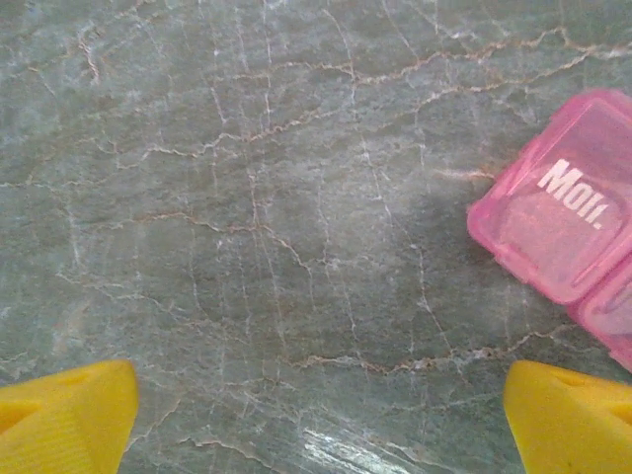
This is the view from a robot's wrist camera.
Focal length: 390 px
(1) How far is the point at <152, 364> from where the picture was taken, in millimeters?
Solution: About 132 millimeters.
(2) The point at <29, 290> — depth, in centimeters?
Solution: About 14.8 centimeters.
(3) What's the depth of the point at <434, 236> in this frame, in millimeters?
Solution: About 107 millimeters.
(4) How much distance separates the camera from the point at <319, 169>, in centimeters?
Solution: About 11.6 centimeters.
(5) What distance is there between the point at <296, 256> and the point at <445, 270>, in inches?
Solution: About 1.7 inches.
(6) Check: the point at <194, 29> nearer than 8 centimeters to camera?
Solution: No.
